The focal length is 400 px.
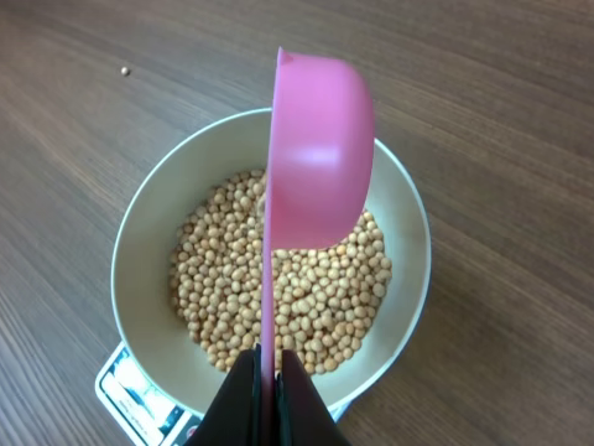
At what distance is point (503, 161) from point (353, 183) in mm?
223

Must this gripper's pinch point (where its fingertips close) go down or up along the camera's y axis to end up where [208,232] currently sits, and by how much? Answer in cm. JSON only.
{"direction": "up", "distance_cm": 2.9}

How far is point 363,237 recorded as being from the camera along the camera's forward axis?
0.24 metres

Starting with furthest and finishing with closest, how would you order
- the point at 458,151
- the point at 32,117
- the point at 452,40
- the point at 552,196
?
the point at 32,117
the point at 452,40
the point at 458,151
the point at 552,196

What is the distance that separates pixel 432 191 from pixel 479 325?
9.8 cm

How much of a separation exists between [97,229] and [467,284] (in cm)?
30.9

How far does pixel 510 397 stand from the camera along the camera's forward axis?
0.25 metres

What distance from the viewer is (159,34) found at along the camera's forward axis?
1.432 feet

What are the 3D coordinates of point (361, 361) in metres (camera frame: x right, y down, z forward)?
(0.034, 0.072, 0.211)

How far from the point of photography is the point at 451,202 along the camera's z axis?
0.976ft

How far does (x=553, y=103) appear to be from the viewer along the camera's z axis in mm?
309

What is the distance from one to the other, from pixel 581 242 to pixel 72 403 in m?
0.38

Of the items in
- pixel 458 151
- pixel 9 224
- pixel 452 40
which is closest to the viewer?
pixel 458 151

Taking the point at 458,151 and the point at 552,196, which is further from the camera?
the point at 458,151

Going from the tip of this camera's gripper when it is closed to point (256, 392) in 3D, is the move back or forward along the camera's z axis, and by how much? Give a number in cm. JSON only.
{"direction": "back", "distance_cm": 2.2}

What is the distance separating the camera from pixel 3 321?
34.1cm

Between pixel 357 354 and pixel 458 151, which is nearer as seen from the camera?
pixel 357 354

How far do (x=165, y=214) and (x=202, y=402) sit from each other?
114 millimetres

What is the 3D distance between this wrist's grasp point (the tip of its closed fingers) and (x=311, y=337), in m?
0.14

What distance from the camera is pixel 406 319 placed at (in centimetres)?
18.5

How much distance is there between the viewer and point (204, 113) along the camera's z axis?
0.38m

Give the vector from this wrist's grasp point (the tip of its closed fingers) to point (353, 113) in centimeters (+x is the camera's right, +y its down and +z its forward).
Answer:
(2.4, -6.8, 2.8)

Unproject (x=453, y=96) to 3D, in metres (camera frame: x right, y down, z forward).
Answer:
(0.125, -0.102, 0.329)

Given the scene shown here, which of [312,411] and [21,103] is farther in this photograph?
[21,103]

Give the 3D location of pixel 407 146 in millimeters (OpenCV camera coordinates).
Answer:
(86, -60, 321)

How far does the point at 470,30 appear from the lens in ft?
1.15

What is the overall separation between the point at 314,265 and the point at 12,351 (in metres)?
0.28
